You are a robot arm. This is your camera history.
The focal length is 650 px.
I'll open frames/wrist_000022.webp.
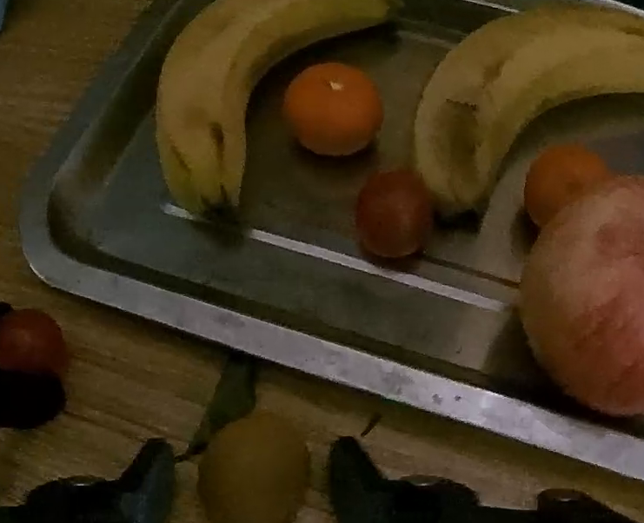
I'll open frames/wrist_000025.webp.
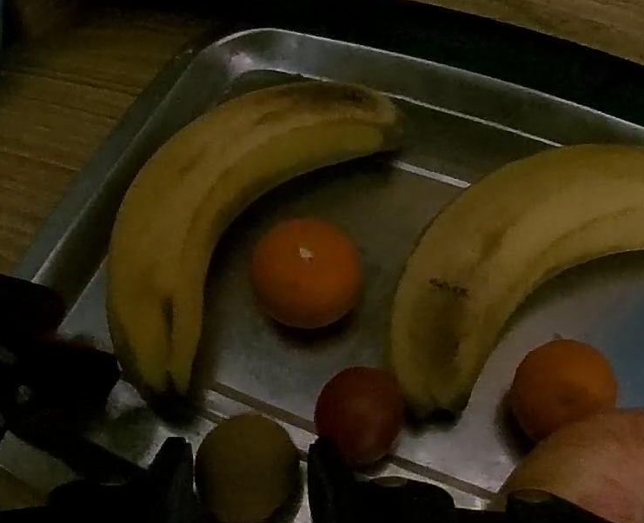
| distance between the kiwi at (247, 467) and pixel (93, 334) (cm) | 8.7 |
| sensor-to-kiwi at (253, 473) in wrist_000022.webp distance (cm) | 14.8 |
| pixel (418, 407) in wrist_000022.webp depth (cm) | 16.4 |
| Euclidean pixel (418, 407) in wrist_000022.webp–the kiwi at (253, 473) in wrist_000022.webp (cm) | 4.6 |
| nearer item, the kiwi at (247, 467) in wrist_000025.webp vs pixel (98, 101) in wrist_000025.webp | kiwi at (247, 467) in wrist_000025.webp |
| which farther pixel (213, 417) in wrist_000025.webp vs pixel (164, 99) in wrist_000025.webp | pixel (164, 99) in wrist_000025.webp |
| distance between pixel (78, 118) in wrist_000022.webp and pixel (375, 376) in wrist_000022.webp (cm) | 14.3 |
